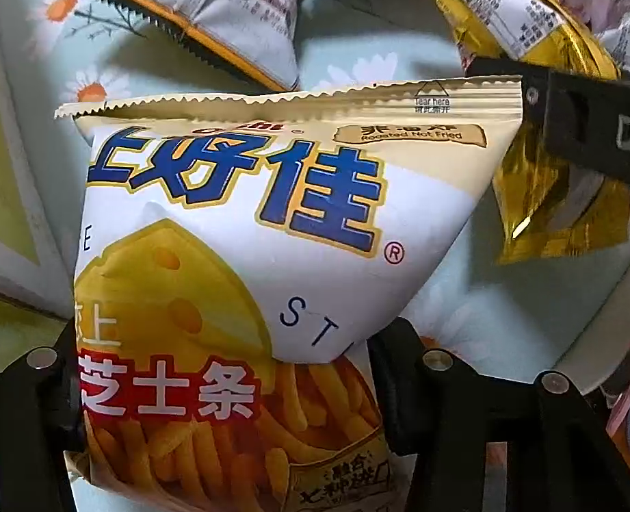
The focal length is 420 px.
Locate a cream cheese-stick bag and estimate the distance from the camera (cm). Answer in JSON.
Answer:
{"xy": [245, 232], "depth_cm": 6.3}

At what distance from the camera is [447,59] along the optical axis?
0.18 metres

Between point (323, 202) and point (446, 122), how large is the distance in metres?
0.03

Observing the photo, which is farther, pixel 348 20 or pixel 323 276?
pixel 348 20

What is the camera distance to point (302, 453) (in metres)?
0.07

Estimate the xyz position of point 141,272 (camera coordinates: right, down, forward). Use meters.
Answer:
(-0.027, 0.003, 0.062)

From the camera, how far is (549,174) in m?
0.11

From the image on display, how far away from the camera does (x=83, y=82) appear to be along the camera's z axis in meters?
0.15

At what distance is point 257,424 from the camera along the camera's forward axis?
0.07m

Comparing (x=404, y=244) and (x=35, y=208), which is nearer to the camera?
(x=404, y=244)

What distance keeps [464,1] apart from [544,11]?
29mm

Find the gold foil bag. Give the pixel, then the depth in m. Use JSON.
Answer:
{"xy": [558, 189], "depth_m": 0.107}

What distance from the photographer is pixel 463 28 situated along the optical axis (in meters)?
0.12

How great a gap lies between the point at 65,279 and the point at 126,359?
0.288 feet

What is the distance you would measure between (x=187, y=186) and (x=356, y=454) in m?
0.06

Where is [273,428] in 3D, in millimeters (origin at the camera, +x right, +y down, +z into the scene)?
(-6, 31, 69)

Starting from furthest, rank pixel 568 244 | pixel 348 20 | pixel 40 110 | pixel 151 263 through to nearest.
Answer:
pixel 348 20
pixel 40 110
pixel 568 244
pixel 151 263

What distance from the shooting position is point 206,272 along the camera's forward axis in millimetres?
63

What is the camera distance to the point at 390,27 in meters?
0.18
